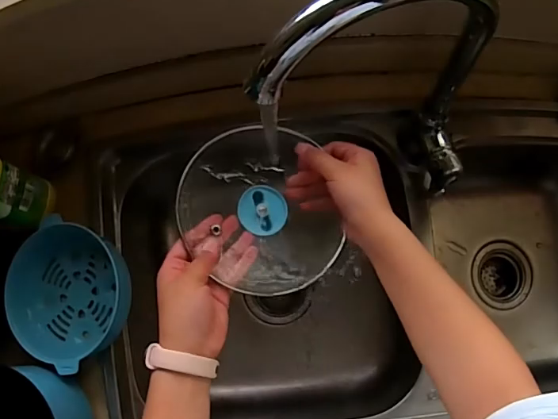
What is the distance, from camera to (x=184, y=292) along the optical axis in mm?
392

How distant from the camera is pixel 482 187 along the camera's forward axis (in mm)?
789

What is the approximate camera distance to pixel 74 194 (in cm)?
63.0

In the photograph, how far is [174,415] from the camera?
36.3 centimetres

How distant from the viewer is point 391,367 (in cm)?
68.4

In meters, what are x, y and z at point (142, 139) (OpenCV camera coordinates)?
(-0.184, -0.103, 0.651)

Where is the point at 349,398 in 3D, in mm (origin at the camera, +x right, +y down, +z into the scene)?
(107, 276, 675)

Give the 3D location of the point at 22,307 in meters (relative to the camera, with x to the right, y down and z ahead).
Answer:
(-0.348, 0.116, 0.585)

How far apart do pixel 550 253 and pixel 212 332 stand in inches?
23.87

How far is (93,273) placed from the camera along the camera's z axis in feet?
1.959

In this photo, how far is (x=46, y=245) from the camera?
61.2 centimetres

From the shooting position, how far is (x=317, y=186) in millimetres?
484

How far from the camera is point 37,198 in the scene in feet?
1.836
